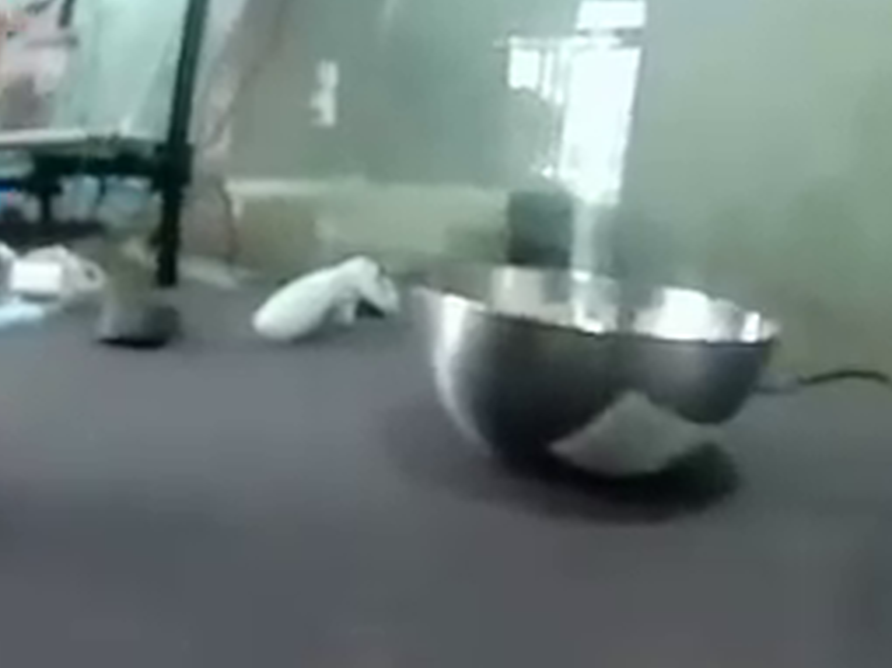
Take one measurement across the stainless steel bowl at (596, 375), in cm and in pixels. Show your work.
Real size ≈ 14.6 cm
Opposite edges: (427, 352), (745, 397)
Size in the image = √((745 - 427)² + (397 - 352)²) = 321 px
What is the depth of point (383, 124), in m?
1.014
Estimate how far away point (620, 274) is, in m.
0.841
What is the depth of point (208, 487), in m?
0.307
